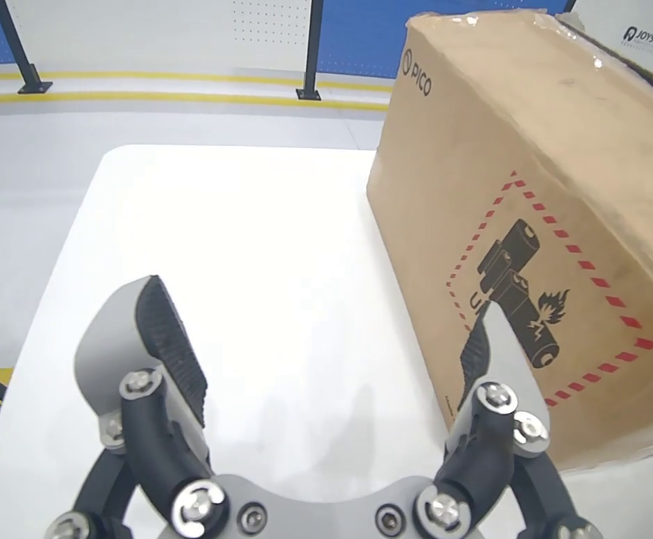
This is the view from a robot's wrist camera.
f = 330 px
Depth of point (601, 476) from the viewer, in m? Looks like 0.207 m.
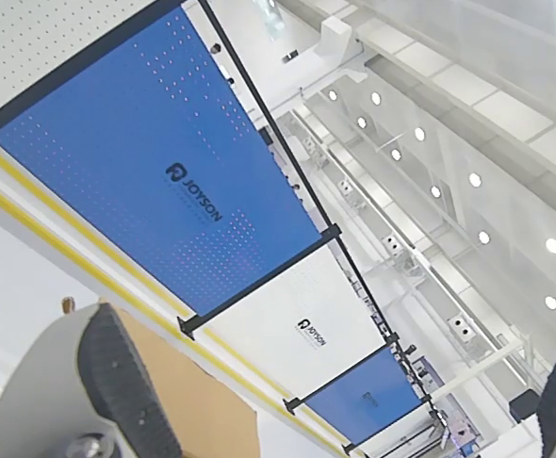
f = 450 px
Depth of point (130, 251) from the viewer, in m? Looks like 2.536 m.
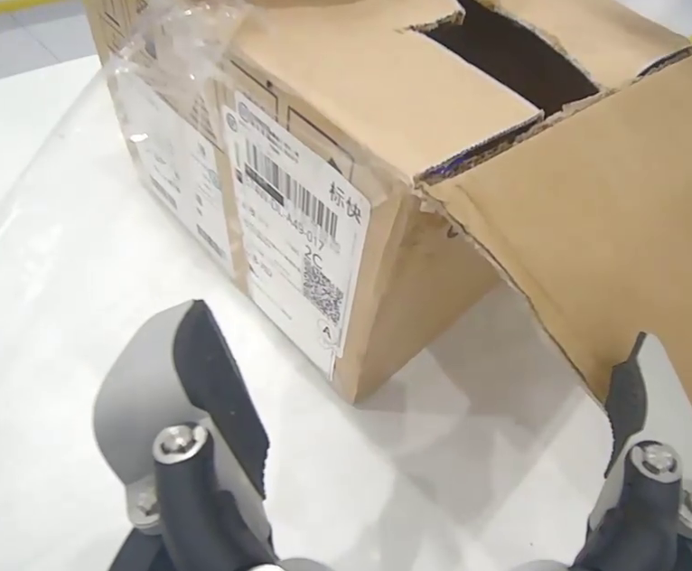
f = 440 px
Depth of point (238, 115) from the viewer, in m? Looks like 0.181 m.
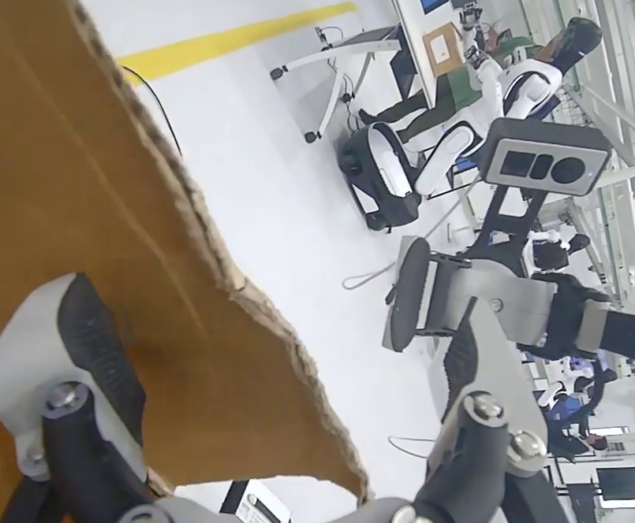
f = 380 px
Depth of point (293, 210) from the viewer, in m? Looks like 2.020 m.
